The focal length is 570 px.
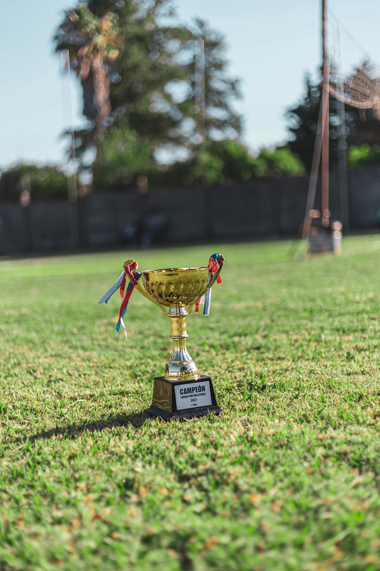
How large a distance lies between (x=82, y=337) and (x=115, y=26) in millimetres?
32425

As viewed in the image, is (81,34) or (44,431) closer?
(44,431)

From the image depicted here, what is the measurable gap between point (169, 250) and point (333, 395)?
19286 mm

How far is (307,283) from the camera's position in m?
7.98

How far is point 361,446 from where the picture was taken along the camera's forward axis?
90.3 inches

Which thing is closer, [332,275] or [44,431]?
[44,431]

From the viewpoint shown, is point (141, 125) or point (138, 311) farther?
point (141, 125)

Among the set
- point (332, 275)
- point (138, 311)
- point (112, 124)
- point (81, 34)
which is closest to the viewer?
point (138, 311)

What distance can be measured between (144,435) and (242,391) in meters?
0.82

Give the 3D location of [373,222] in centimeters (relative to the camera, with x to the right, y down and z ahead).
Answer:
(824, -282, 2553)

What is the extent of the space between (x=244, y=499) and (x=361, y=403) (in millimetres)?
1146

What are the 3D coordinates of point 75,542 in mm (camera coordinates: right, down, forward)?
(-351, 789, 1750)

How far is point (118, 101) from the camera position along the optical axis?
127ft

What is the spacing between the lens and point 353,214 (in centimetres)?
2563

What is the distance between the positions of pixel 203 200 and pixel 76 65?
1153 cm

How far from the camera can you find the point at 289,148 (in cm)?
4513

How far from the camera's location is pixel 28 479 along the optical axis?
2.23 meters

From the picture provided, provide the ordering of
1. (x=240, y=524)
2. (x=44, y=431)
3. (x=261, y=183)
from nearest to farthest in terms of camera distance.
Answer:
(x=240, y=524) → (x=44, y=431) → (x=261, y=183)

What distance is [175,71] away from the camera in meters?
39.5

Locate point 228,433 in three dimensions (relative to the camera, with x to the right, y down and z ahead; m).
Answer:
(0.18, 0.67, 2.58)

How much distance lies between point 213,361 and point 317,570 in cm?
248

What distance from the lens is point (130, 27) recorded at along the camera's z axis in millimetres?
36855

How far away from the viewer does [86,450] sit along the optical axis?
2499mm
